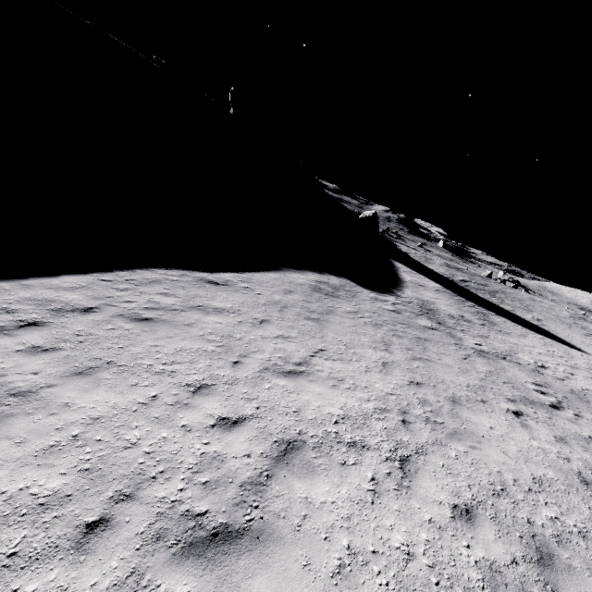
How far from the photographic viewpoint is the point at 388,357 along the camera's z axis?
32.9 ft

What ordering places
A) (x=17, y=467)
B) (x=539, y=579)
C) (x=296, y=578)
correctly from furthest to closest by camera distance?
1. (x=539, y=579)
2. (x=17, y=467)
3. (x=296, y=578)

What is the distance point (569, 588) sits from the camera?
4121 millimetres

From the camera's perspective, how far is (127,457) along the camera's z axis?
4.27 meters

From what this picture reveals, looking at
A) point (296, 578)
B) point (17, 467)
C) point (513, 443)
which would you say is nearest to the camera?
point (296, 578)

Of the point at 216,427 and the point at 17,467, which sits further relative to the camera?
the point at 216,427

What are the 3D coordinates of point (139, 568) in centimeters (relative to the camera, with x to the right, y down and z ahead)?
(-166, 288, 313)

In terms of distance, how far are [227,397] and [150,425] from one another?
1.51 m

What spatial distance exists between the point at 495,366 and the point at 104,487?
14.7 metres

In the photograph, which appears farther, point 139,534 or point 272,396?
point 272,396

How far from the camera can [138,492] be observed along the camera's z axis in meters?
3.84

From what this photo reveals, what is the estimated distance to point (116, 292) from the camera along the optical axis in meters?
8.93

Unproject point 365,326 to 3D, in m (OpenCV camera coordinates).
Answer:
(2.95, 1.27, 12.48)

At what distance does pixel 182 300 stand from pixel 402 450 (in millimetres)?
7560

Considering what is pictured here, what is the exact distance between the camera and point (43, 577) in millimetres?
2883

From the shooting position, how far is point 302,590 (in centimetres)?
328

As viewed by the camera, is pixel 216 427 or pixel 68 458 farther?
pixel 216 427

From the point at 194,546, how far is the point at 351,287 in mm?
16512

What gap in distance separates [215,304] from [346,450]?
21.0ft

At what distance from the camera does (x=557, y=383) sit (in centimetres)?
1405

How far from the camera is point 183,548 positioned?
3400mm

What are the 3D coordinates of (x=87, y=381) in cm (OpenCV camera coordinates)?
(-387, 159, 549)

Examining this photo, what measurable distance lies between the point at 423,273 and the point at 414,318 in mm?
20459
